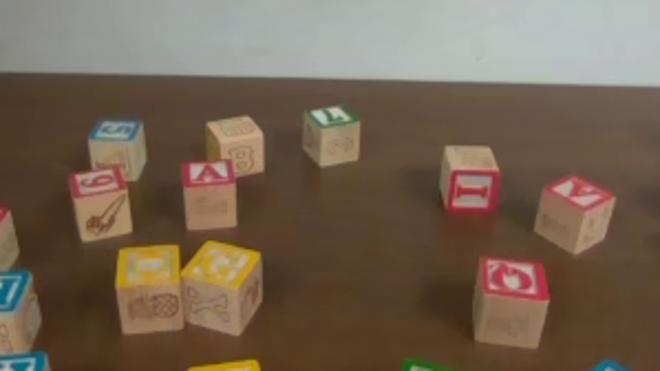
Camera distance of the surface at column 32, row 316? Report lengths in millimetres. 336mm
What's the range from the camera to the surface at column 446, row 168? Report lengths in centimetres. 44.9cm
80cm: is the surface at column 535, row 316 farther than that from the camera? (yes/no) no
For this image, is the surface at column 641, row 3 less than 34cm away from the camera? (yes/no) no
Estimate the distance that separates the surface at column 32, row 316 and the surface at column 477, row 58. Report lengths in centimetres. 42.7cm
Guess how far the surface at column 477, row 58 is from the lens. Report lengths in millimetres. 620mm
